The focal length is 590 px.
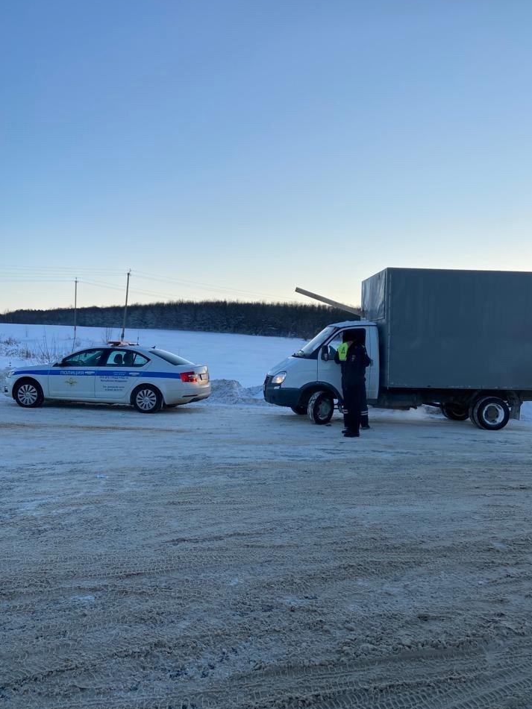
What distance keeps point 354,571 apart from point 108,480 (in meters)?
3.55

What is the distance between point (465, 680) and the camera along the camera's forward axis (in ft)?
9.66

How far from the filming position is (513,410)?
12301mm

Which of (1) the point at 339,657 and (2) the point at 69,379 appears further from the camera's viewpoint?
(2) the point at 69,379

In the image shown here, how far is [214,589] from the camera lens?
3.89 meters

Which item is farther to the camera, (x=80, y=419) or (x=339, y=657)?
(x=80, y=419)

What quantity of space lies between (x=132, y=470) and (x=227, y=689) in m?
4.74

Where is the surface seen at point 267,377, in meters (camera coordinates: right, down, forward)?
(0.03, 0.52, 13.02)

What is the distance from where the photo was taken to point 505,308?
39.0 feet

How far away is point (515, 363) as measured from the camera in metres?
11.8

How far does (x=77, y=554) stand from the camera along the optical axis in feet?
14.7

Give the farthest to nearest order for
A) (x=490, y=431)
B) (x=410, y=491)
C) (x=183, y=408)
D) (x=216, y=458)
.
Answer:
(x=183, y=408)
(x=490, y=431)
(x=216, y=458)
(x=410, y=491)

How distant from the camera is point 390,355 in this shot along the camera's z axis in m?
12.0

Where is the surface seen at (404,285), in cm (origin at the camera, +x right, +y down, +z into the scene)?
(285, -141, 1205)

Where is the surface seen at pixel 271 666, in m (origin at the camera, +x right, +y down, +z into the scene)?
(0.03, 1.61, 3.01)

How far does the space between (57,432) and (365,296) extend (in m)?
7.52

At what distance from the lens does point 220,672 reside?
2964 millimetres

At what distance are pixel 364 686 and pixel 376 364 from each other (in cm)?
960

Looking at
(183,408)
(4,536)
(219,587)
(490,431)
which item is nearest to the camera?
(219,587)

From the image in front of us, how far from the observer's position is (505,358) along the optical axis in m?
11.9

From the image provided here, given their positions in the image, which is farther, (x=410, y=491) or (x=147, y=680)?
(x=410, y=491)

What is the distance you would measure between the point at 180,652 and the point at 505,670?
5.59ft

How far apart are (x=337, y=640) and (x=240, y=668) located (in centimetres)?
59
